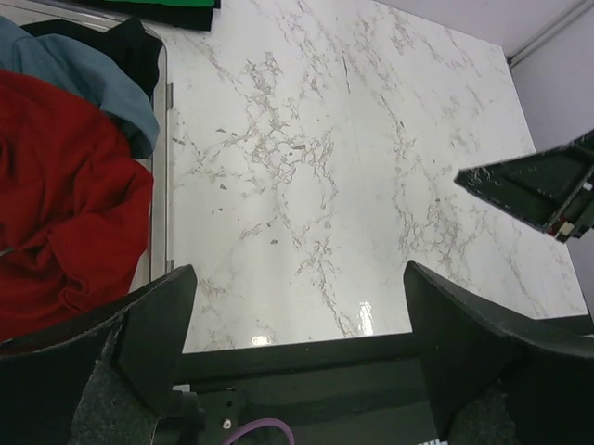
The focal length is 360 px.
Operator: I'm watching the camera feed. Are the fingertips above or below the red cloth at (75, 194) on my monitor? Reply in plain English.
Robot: In the picture, the fingertips are below the red cloth at (75, 194).
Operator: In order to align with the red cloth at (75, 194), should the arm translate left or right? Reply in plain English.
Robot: Left, judging by the image.
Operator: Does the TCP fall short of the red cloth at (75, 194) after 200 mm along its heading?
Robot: no
